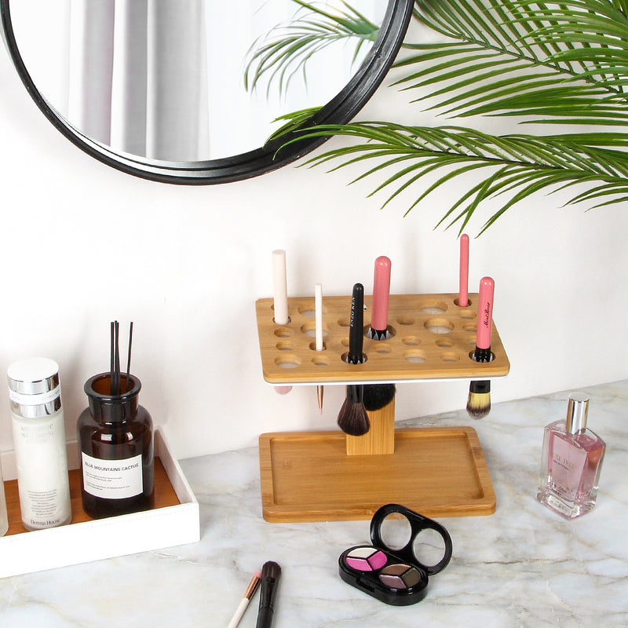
Teleop here, how wide is the white cylindrical bottle at (40, 443) so I can set the jaws? about 1.6 inches
i wonder if the pink perfume bottle at (571, 462) is wider than 5 inches
(yes/no) no
Could you tell me whether the reed diffuser bottle at (115, 444) would fit into a gap 1 inch wide? (yes/no) no
Grasp planning: width of the eyeshadow palette at (396, 560)? about 3.1 inches
In this picture, how far from the camera is the reed diffuser bottle at (115, 444)? about 41.4 inches
Estimate the actual length of the reed diffuser bottle at (115, 444). about 6.3 inches
please estimate depth for the eyeshadow palette at (396, 560) about 41.7 inches
Decide: the makeup brush at (380, 332) or the pink perfume bottle at (571, 462), larger in actual size. the makeup brush
